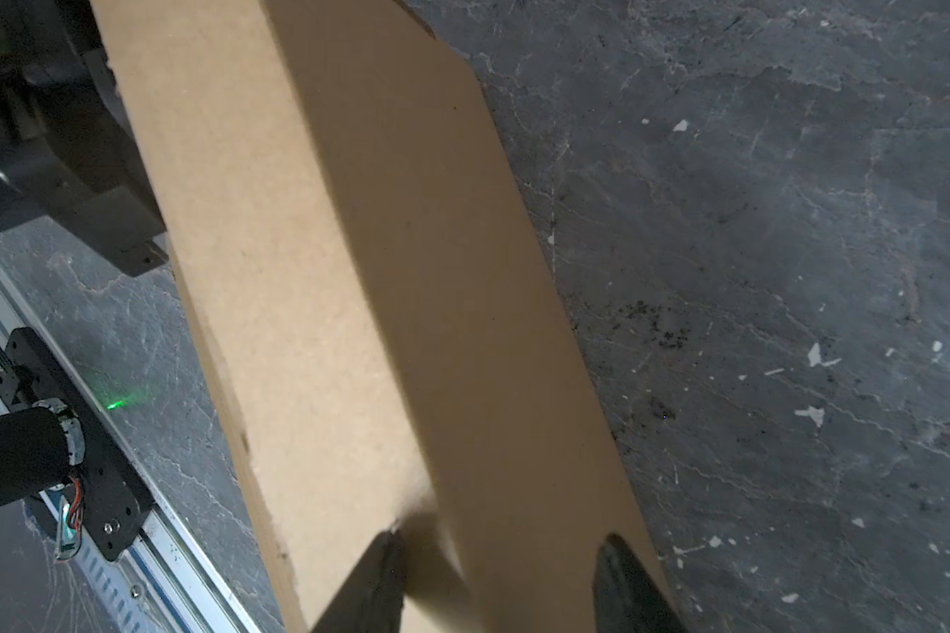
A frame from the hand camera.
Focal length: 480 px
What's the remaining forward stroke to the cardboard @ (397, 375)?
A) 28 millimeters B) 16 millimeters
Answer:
B) 16 millimeters
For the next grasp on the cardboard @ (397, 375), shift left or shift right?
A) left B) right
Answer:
A) left
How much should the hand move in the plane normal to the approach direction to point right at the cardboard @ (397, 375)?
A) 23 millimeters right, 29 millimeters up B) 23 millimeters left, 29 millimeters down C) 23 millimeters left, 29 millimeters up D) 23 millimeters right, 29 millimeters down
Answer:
C) 23 millimeters left, 29 millimeters up
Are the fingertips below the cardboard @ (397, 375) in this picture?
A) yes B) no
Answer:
A) yes
